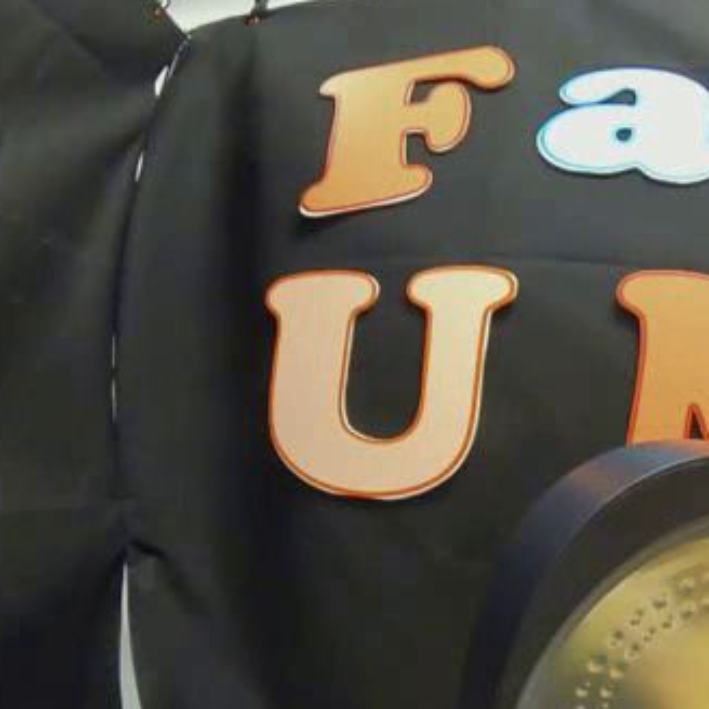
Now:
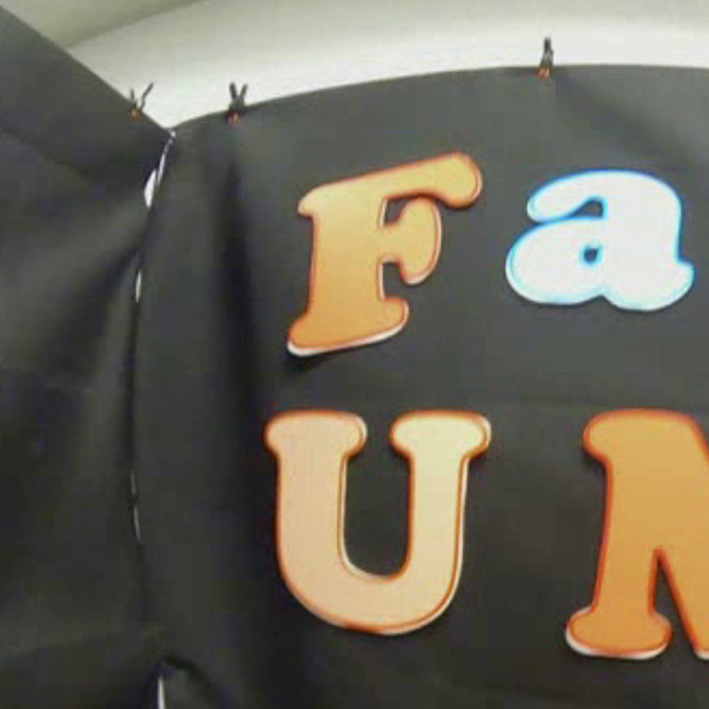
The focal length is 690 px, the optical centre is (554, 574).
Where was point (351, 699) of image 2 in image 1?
[337, 581]
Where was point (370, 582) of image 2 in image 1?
[373, 444]
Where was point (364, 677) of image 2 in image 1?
[355, 554]
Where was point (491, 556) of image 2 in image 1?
[510, 412]
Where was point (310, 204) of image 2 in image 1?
[332, 86]
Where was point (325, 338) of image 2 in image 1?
[340, 201]
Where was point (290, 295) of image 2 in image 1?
[305, 166]
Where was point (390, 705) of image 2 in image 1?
[382, 583]
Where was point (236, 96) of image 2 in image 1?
[260, 1]
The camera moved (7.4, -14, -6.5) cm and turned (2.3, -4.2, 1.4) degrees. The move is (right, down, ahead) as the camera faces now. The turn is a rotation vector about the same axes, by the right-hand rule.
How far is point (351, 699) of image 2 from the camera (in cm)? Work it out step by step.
Match in image 1: (337, 581)
Lens distortion: too large to triangulate
Depth ~ 85.7 cm
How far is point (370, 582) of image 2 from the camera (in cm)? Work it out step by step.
Match in image 1: (373, 444)
Lens distortion: too large to triangulate
Depth ~ 82.6 cm
